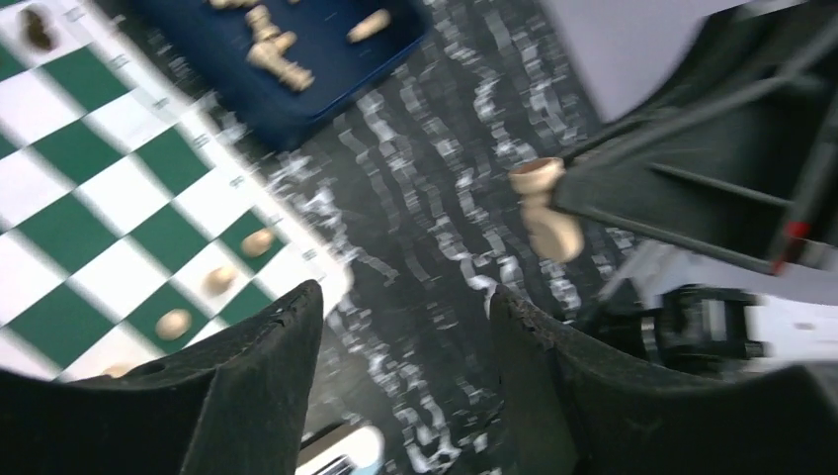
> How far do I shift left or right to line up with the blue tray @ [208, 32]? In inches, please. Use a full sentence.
Relative to the jaws, the side-to-side position of the blue tray is 5.1in left.
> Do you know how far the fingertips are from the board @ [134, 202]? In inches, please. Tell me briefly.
The board @ [134, 202] sits 8.5in from the gripper's fingertips.
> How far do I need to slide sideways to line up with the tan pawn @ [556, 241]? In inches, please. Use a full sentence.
Centering the tool tip on the tan pawn @ [556, 241] calls for a sideways translation of 2.1in right.
